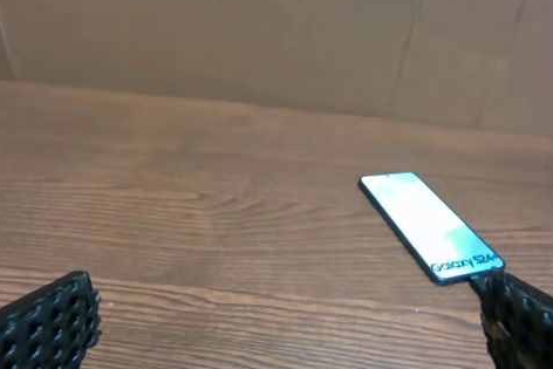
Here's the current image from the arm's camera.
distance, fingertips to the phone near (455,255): 29.8 cm
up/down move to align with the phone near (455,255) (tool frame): down: 15.6 cm
